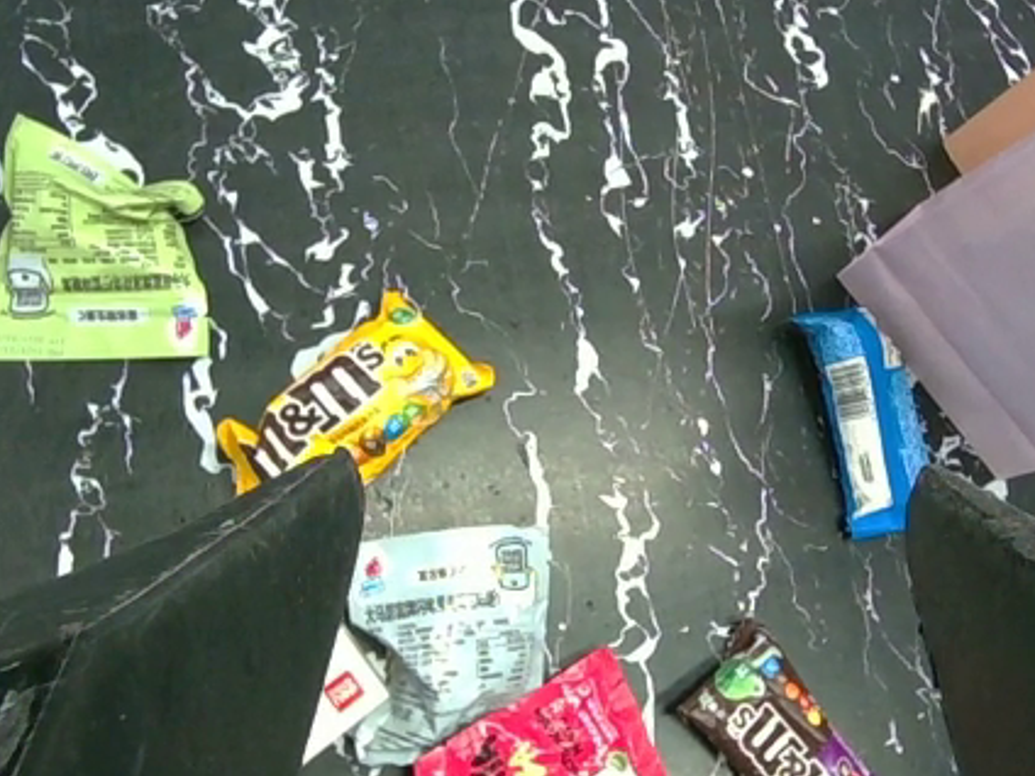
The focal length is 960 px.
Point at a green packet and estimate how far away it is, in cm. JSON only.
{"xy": [89, 281], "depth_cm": 40.0}
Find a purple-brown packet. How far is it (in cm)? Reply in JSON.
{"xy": [757, 711], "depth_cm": 44.0}
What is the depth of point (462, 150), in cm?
49.1
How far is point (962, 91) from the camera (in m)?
0.62
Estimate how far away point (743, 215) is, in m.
0.54
